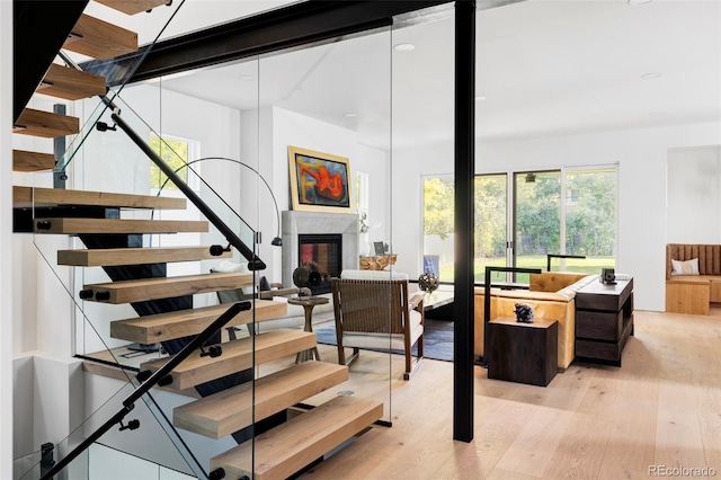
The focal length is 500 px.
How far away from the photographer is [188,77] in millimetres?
4043

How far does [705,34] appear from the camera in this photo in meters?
3.82

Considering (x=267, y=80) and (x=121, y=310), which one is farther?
(x=267, y=80)

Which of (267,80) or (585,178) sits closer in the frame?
(267,80)

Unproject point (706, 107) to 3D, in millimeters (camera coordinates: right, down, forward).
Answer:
(4301, -1643, 6148)

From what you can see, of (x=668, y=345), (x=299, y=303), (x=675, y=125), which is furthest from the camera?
(x=675, y=125)

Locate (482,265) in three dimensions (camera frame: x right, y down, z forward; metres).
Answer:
(2.17, 0.45, 8.79)

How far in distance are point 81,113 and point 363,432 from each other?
313cm

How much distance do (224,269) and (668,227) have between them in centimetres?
818

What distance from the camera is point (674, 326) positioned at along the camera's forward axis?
242 inches

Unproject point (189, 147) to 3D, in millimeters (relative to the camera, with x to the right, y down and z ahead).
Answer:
(-1377, -750, 3996)

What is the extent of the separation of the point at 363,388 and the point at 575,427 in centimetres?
132

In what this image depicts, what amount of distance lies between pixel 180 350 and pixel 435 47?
3141 mm

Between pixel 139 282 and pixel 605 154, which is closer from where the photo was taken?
pixel 139 282

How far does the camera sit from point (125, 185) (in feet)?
9.65

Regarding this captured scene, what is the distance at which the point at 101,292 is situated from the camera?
102 inches

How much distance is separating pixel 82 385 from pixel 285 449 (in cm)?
270

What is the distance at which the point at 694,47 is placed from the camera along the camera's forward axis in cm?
410

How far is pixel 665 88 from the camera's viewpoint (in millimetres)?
5297

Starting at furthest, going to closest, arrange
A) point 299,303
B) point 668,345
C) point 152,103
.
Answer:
1. point 668,345
2. point 152,103
3. point 299,303

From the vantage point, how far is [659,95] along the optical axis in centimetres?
556

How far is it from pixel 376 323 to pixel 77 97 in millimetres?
2334

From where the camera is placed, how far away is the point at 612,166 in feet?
25.1
